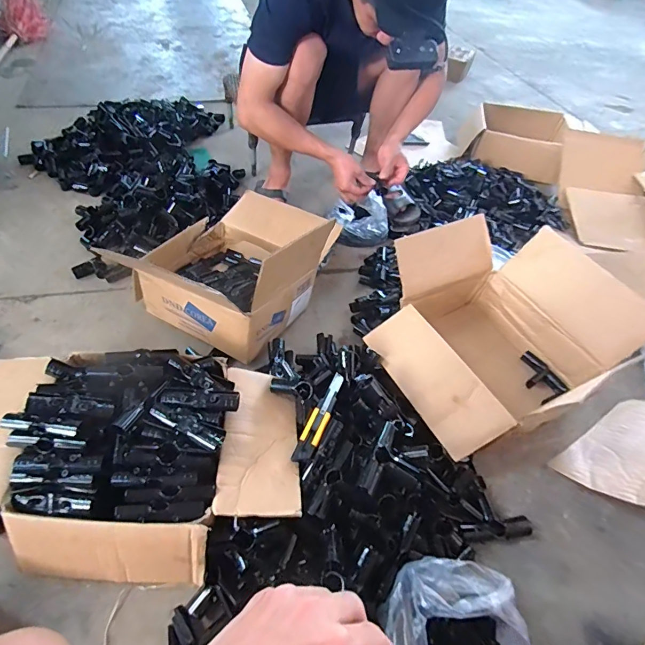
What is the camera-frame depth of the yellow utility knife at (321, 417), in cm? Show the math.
Edges: (341, 374), (298, 462)
Physical span across the line of sight ≈ 17.6 cm
Span in the image = √((341 − 298)² + (462 − 374)²) = 98 px
Focal length ≈ 410 px
Depth = focal length × physical span ÷ span in the image = 410 × 17.6 ÷ 98 = 73.6 cm
